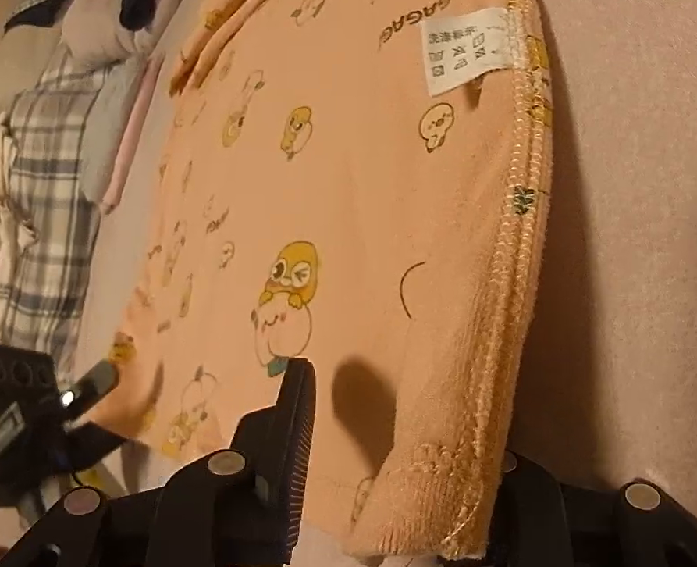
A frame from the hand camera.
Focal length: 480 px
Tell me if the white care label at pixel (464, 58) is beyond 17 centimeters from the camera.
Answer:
No
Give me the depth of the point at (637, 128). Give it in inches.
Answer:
The depth is 3 inches.
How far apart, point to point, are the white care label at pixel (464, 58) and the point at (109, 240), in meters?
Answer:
Just about 0.71 meters.
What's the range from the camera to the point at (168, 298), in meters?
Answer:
Its depth is about 0.29 meters.
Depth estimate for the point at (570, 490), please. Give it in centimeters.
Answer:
That's 7 centimeters.
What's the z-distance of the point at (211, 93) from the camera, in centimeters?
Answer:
Its depth is about 32 centimeters.
